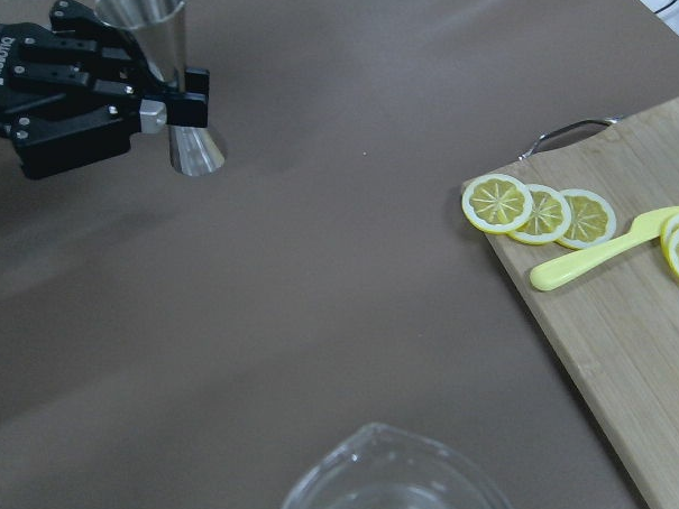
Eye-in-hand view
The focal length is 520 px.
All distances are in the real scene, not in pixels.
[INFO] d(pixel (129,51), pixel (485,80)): 37 centimeters
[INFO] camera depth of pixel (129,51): 30 centimeters
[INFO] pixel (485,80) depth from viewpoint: 54 centimeters
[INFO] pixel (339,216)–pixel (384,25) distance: 25 centimeters
